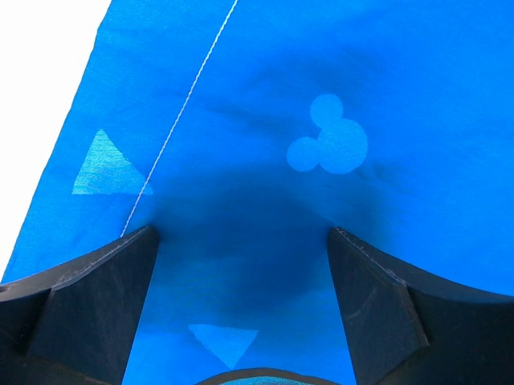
The placemat at column 241, row 224 has a depth from the camera of 14 cm.
